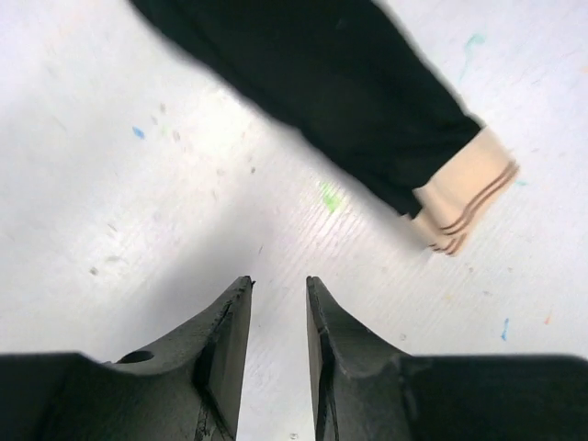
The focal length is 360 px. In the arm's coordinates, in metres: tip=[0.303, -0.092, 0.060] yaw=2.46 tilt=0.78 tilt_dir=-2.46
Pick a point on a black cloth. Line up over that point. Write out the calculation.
Black cloth: pixel (327, 66)
Where the gripper would land: (263, 257)
Gap right in the picture ≈ 0.035 m
Gap up in the picture ≈ 0.109 m
Picture right, in the arm's axes = (cos(yaw), sin(yaw)) = (cos(2.46), sin(2.46)) = (-0.777, 0.630)
Picture up, in the arm's axes = (-sin(yaw), cos(yaw)) = (-0.630, -0.777)
Move = gap right · picture right + gap up · picture up = 0.035 · (-0.777, 0.630) + 0.109 · (-0.630, -0.777) = (-0.096, -0.063) m
Goal = tip + move = (0.303, -0.092) + (-0.096, -0.063) = (0.207, -0.155) m
Length of the move = √((-0.096)² + (-0.063)²) = 0.115 m
Already lined up (within 0.02 m)? 0.115 ≥ 0.02, so no
